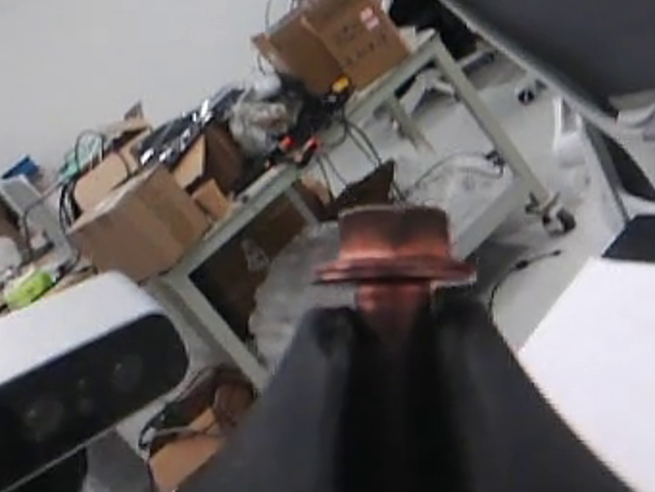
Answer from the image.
[request] Give the depth of the copper bolt near column 385, row 252 relative to the camera. (in feet) Leave out the unit.
[reply] 0.4
[request] Now find how far the copper bolt near column 385, row 252 is from pixel column 415, row 66. (in feet) Leave out the unit.
[reply] 9.3
[request] Tell me the distance from the viewpoint to pixel column 511, row 89. (in feet) Leave out the unit.
[reply] 14.2
[request] What's the range from the camera to pixel column 415, row 66? (in feet) Leave out the unit.
[reply] 9.4
[request] What's the distance from my viewpoint to pixel column 312, row 193? (in feet) Leave out the unit.
[reply] 11.1
[request] What's the camera depth reading for pixel column 475, row 481? (in feet) Leave out the unit.
[reply] 0.3
[request] Depth ordering question: pixel column 273, row 485 in front of pixel column 579, row 85 relative to the camera?
[reply] Yes.
